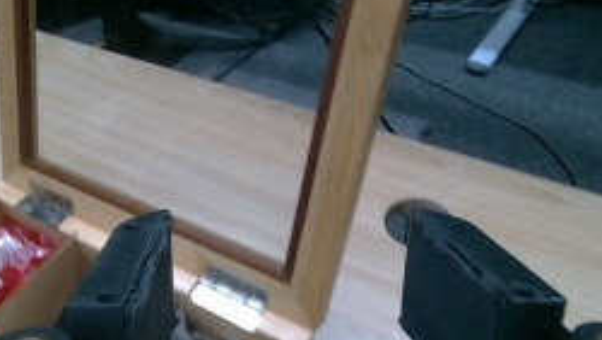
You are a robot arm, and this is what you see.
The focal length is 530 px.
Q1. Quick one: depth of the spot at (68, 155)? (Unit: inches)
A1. 12.1 in

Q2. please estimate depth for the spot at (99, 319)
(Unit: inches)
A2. 2.6 in

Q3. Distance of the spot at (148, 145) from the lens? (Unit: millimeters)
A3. 285 mm

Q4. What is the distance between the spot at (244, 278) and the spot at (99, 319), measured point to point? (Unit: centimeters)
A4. 19.5 cm

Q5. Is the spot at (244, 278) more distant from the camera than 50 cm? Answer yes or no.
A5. No

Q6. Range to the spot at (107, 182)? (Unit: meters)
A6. 0.296 m

